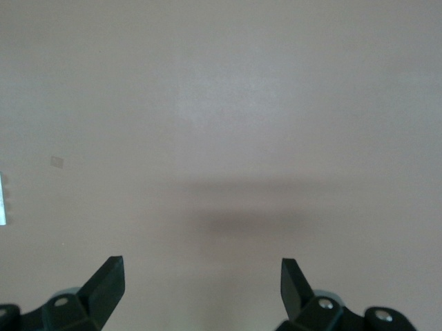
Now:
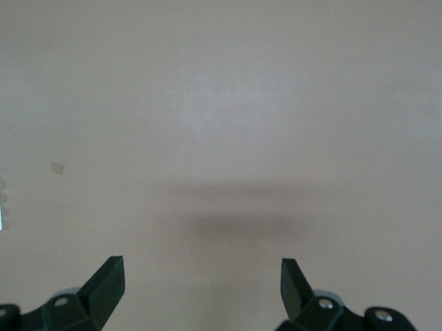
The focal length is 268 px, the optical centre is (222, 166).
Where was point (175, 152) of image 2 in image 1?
[173, 142]
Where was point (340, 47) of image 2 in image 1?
[339, 28]
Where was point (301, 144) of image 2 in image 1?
[301, 130]
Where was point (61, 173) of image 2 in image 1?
[61, 167]
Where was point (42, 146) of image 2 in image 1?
[41, 140]
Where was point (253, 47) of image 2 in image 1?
[249, 32]
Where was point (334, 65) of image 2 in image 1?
[334, 47]
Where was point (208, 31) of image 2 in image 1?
[202, 17]
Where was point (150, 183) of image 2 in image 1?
[149, 175]
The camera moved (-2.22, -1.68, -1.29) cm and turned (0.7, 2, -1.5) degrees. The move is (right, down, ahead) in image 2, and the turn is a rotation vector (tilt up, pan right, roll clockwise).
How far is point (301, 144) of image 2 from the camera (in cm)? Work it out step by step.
Match in image 1: (301, 130)
Lens distortion: small
With the camera's turn undone = (301, 130) rotated by (-0.7, -2, 1.5) degrees = (292, 136)
Disparity in x = 292 - 301 = -9 px, too small to triangulate
Depth by eye ~ 57.2 cm
